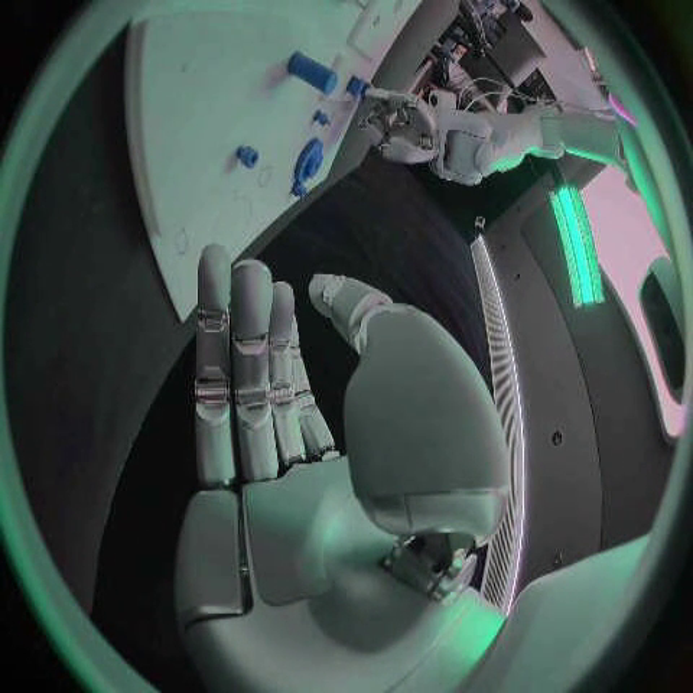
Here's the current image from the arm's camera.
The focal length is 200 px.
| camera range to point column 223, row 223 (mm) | 167 |
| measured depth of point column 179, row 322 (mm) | 192 |
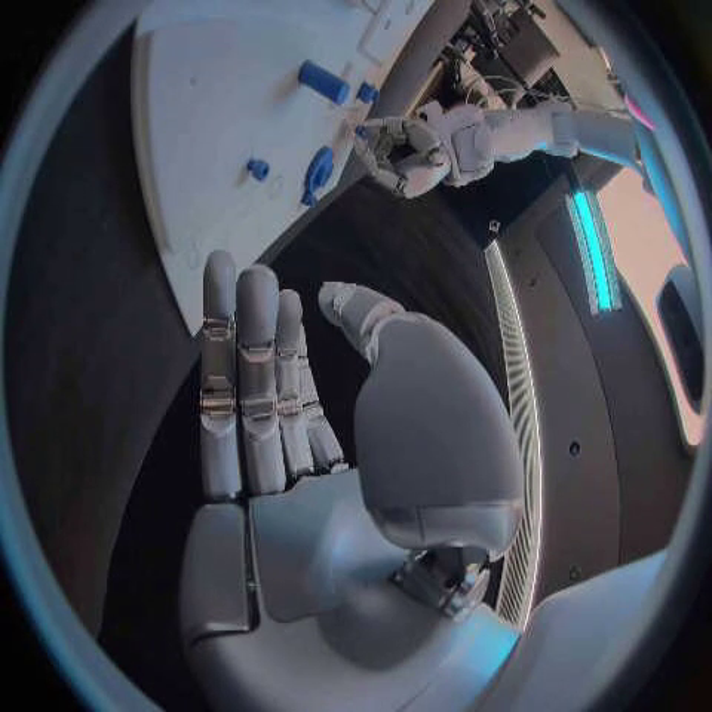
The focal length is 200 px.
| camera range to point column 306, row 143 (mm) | 183 |
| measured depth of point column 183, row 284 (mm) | 134 |
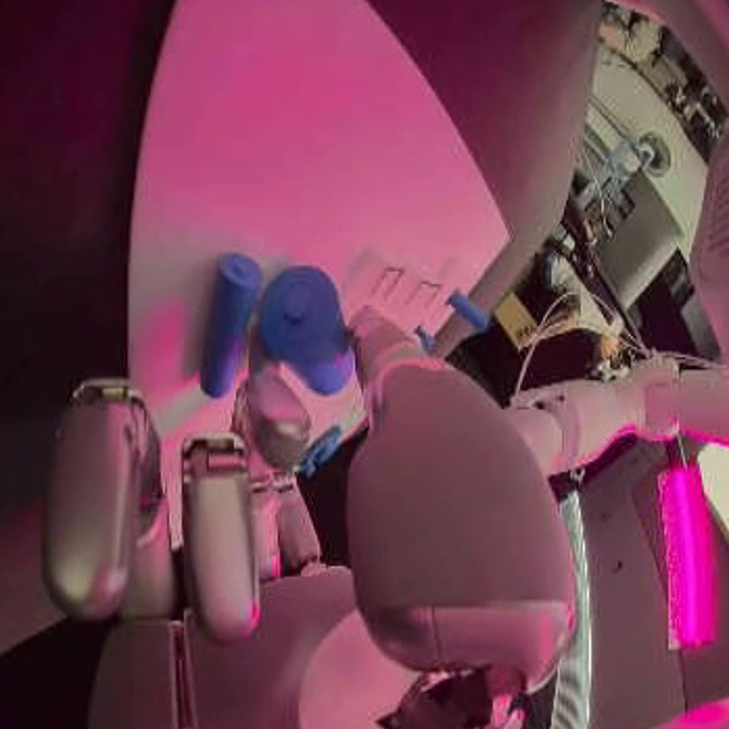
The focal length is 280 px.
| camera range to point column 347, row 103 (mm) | 79 |
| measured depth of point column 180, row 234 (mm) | 69 |
